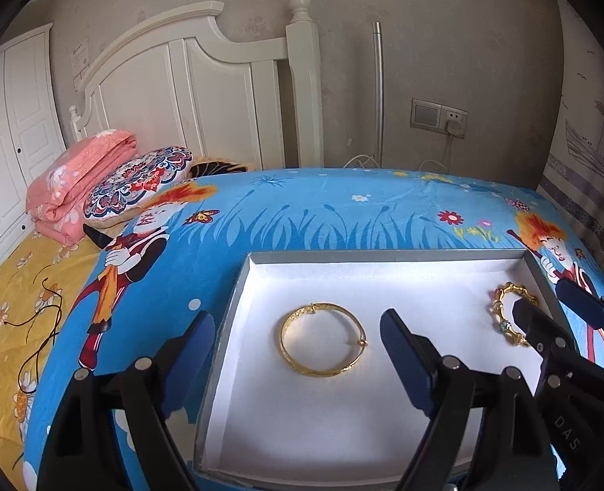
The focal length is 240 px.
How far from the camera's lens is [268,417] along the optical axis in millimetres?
126

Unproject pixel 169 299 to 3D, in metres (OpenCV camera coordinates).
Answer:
(-0.127, 0.051, 0.205)

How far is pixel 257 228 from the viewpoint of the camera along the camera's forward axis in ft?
0.92

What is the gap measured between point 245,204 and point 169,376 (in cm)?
27.0

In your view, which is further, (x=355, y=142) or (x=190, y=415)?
(x=355, y=142)

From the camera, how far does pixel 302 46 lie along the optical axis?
0.48m

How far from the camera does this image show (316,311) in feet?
0.60

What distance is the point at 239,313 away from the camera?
0.17 metres

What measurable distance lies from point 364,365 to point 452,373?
98 millimetres

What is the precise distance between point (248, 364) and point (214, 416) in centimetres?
4.8

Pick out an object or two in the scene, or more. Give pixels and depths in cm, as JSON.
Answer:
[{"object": "white tray", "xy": [235, 306], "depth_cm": 16.6}]

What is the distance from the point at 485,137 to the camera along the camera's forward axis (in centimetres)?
52.7

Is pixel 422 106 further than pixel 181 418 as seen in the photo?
Yes

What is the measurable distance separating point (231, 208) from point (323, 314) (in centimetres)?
19.5

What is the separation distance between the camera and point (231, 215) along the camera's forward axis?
0.30 m

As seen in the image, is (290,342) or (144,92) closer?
(290,342)

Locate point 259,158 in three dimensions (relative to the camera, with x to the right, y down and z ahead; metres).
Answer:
(-0.140, -0.288, 0.765)

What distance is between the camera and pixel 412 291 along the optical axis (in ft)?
0.62
